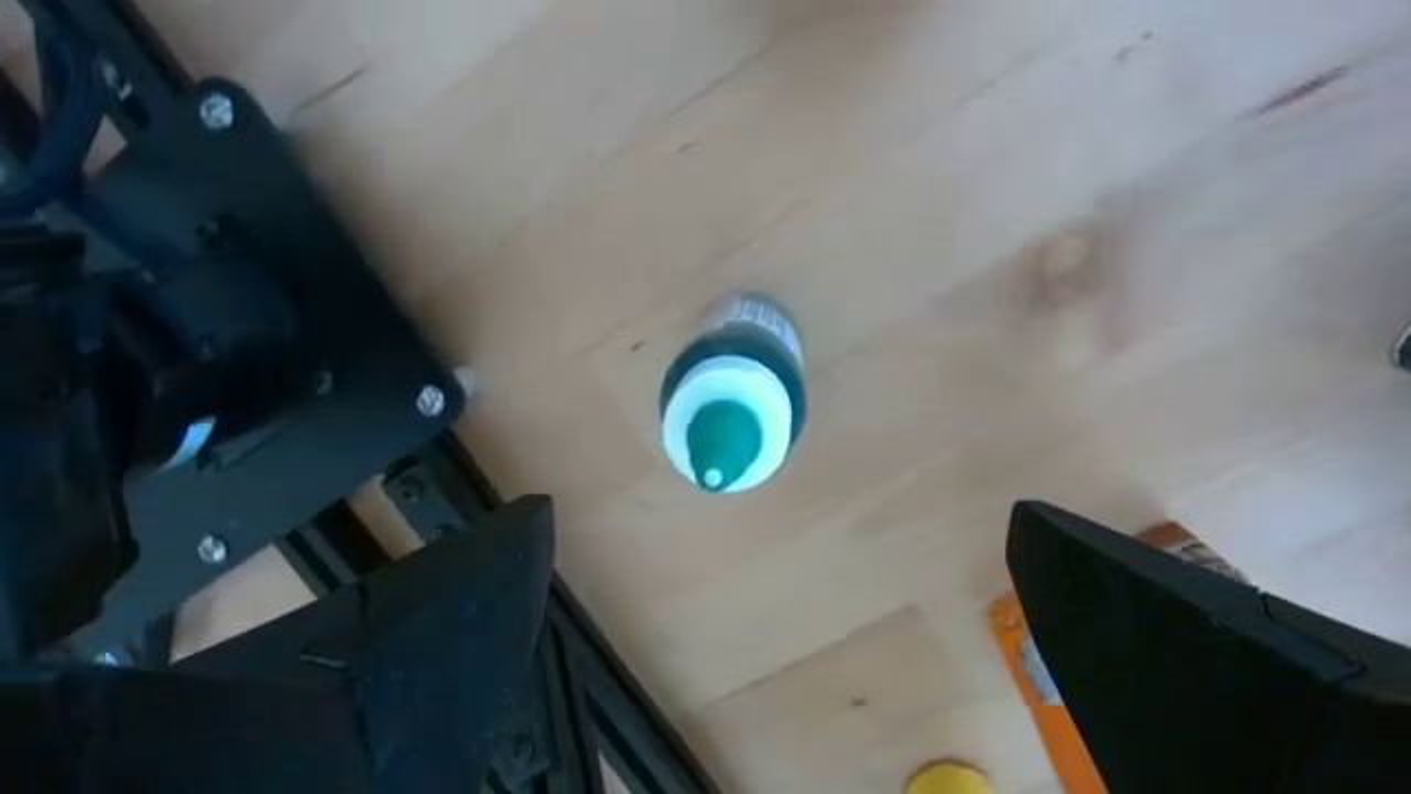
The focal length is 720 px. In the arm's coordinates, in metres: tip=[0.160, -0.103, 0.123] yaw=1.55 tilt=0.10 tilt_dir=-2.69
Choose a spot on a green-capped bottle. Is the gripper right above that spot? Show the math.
Green-capped bottle: at (733, 384)
Where the gripper would land: (770, 451)
Gap right in the picture ≈ -0.007 m
Gap up in the picture ≈ 0.012 m
Picture right, in the arm's axes = (cos(yaw), sin(yaw)) = (cos(1.55), sin(1.55)) = (0.021, 1.000)
Picture up, in the arm's axes = (-sin(yaw), cos(yaw)) = (-1.000, 0.021)
Move = gap right × picture right + gap up × picture up = -0.007 × (0.021, 1.000) + 0.012 × (-1.000, 0.021) = (-0.012, -0.007) m
Goal = tip + move = (0.160, -0.103) + (-0.012, -0.007) = (0.148, -0.110) m
Length of the move = √((-0.012)² + (-0.007)²) = 0.014 m
Lined up (within 0.02 m)? 0.014 < 0.02, so yes
